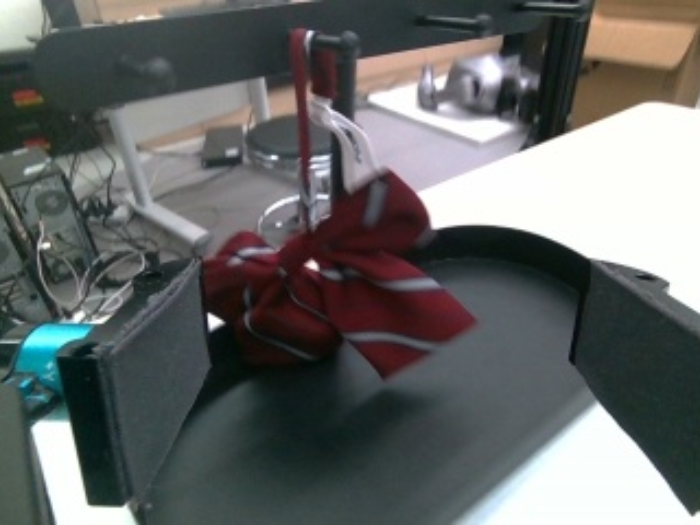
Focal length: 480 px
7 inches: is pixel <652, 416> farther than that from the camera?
No

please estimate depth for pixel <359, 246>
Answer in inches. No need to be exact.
Around 10 inches

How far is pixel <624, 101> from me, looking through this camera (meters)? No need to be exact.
Around 1.91 meters

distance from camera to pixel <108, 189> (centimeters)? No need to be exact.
Around 195 centimeters

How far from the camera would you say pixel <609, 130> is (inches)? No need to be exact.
Around 24 inches

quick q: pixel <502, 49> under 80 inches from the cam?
No

